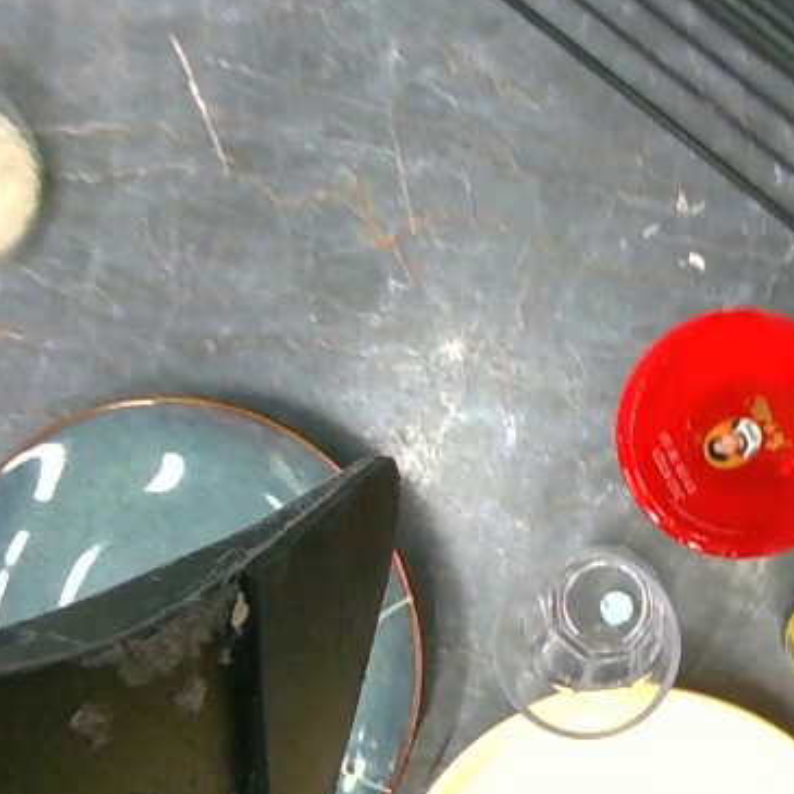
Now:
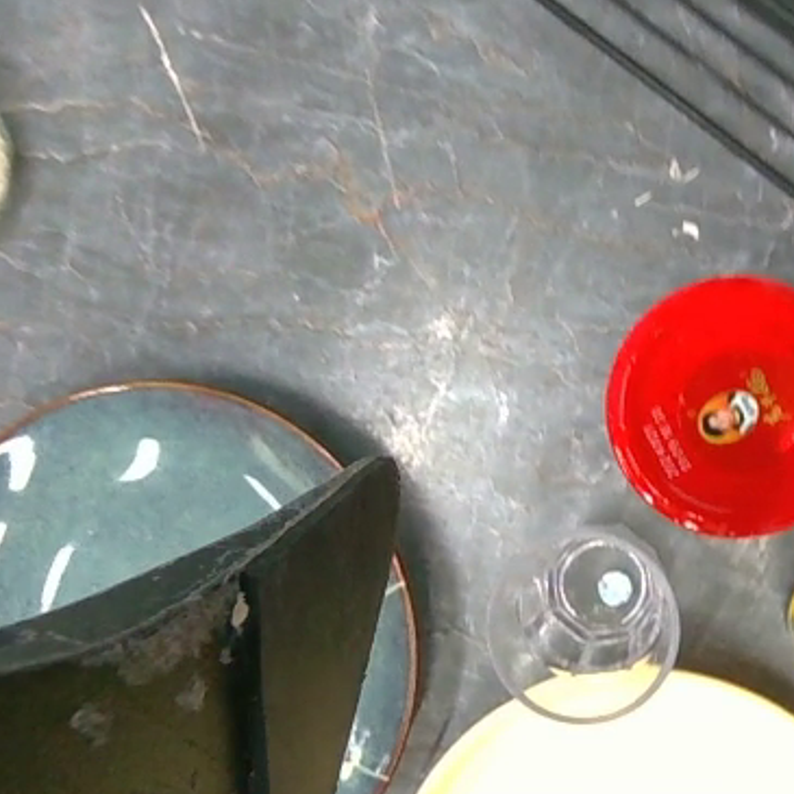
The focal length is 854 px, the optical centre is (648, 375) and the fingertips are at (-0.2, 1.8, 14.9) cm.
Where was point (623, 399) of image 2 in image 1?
[632, 423]
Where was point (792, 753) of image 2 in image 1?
[785, 771]
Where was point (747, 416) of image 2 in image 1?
[750, 442]
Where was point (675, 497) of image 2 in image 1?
[680, 518]
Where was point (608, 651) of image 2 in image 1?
[608, 669]
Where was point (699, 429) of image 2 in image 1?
[704, 454]
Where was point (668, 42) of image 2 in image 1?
[679, 81]
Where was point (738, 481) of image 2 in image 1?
[740, 504]
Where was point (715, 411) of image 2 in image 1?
[719, 437]
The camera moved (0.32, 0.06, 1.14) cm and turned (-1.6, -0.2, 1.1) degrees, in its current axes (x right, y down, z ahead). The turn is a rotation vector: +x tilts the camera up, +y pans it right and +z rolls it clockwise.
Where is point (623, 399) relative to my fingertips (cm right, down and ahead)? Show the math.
Match in image 1: (632, 423)
Lens distortion: small
Corrected for the turn = (632, 423) rotated by (1.6, 0.2, -1.1) degrees = (636, 399)
Parallax in x = 636 - 623 = 13 px
Pixels from centre = 636 - 648 = -12 px
Depth = (focal length * move right - pixels from centre * move ahead) / parallax = (854 * 0.32 - (-12) * 1.14) / 13 = (273.28 - (-13.68)) / 13 = 286.96 / 13 = 22.1 cm
Right of the camera = (x - centre x) * depth / focal length = (623 - 648) * 22.1 / 854 = -0.6 cm
Down from the camera = (y - centre y) * depth / focal length = (399 - 375) * 22.1 / 854 = 0.6 cm
Offset = (right, down, depth) - fingertips = (-0.6, 0.6, 22.1) - (-0.2, 1.8, 14.9) = (-0.4, -1.2, 7.2) cm
Is that point where the fingertips would close? no
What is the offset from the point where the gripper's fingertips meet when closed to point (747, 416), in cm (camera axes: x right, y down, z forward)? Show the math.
Match in image 1: (750, 442)
Lens distortion: small
Corrected for the turn = (750, 442) rotated by (1.6, 0.2, -1.1) degrees = (754, 416)
Parallax in x = 754 - 747 = 7 px, too small to triangulate
Depth ~ 21.0 cm
Right of the camera = (x - centre x) * depth / focal length = (747 - 648) * 21.0 / 854 = 2.4 cm
Down from the camera = (y - centre y) * depth / focal length = (416 - 375) * 21.0 / 854 = 1.0 cm
Offset = (right, down, depth) - fingertips = (2.4, 1.0, 21.0) - (-0.2, 1.8, 14.9) = (2.6, -0.8, 6.1) cm
Is that point where the fingertips would close? no
